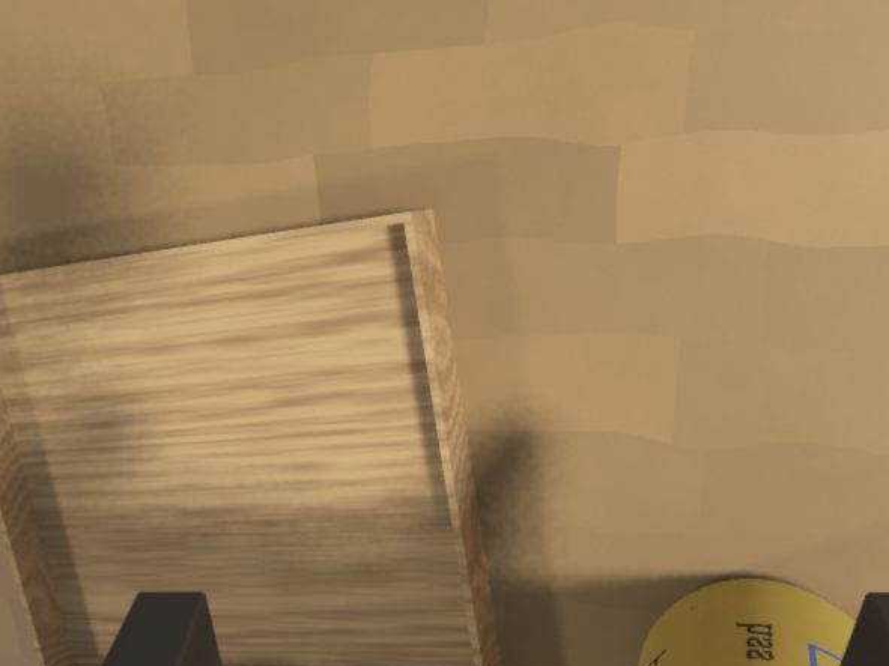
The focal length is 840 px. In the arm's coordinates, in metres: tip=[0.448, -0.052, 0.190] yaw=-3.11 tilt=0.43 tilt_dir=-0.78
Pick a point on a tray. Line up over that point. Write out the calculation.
Tray: at (241, 462)
Going straight down, the gripper lands at: (633, 415)
Gap right in the image ≈ -0.123 m
Gap up in the image ≈ -0.026 m
Image right, in the arm's axes = (cos(yaw), sin(yaw)) = (cos(-3.11), sin(-3.11)) = (-1.000, -0.032)
Image up, in the arm's axes = (-sin(yaw), cos(yaw)) = (0.032, -1.000)
Move = gap right * image right + gap up * image up = -0.123 * (-1.000, -0.032) + (-0.026) * (0.032, -1.000) = (0.122, 0.030) m
Target = tip + move = (0.448, -0.052) + (0.122, 0.030) = (0.570, -0.022) m
Length of the move = sqrt(0.122^2 + 0.030^2) = 0.126 m
Lined up to begin with (within 0.02 m)? 0.126 >= 0.02, so no
